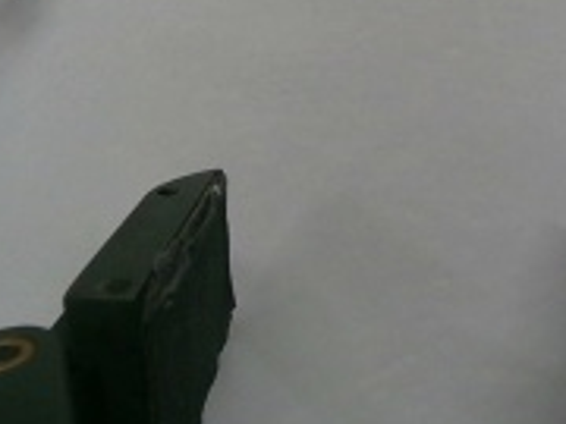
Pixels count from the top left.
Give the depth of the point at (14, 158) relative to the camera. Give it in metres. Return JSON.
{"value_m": 0.133}
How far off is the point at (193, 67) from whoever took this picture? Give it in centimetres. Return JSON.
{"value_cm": 13.6}
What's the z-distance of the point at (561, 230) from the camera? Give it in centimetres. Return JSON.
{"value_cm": 11.0}
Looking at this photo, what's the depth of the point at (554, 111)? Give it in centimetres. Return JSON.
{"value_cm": 11.9}
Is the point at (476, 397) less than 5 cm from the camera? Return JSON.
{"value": false}
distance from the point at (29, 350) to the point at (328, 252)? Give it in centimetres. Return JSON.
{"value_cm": 5.7}
